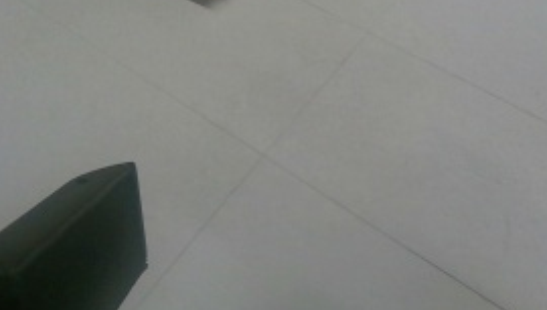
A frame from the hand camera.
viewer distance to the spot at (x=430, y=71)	22 cm
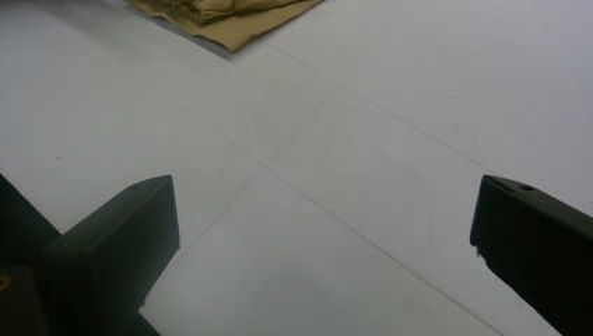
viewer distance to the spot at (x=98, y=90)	23 cm
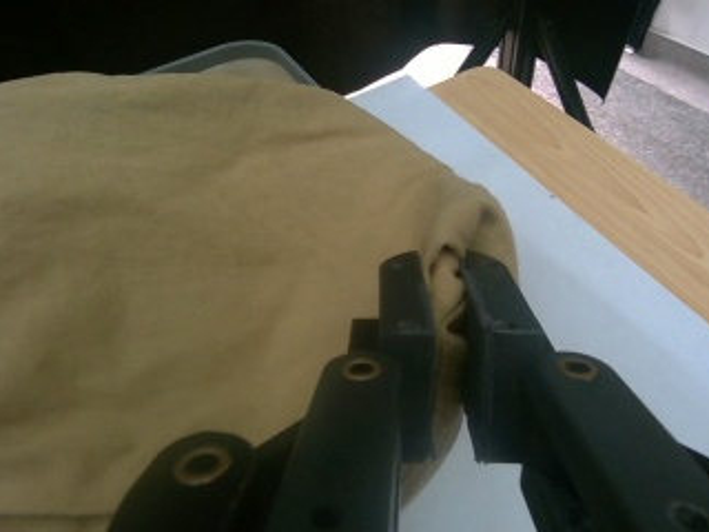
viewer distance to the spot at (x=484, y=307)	8 cm
